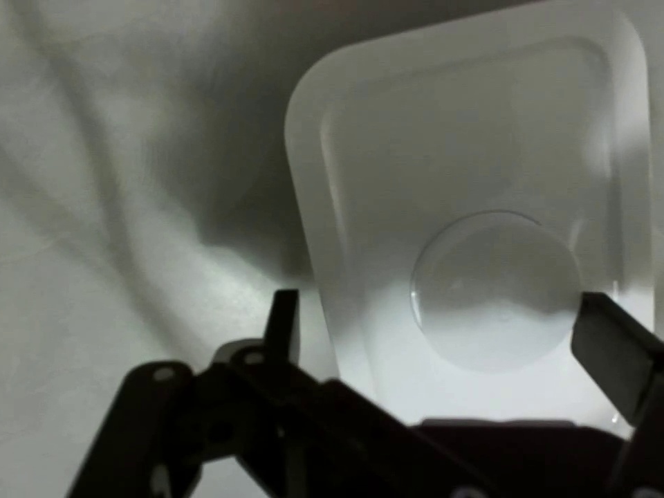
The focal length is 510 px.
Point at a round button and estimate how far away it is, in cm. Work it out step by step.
Position in the image: (494, 286)
Edges: (422, 332), (569, 249)
Size in pixels = √((569 - 422)² + (332 - 249)²) = 169 px
True size ≈ 5.0 cm
Distance = focal length × true size / size in pixels = 510 × 5.0 / 169 = 15.1 cm
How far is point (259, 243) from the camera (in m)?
0.18
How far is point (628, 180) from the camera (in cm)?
17.3
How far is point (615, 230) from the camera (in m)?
0.17
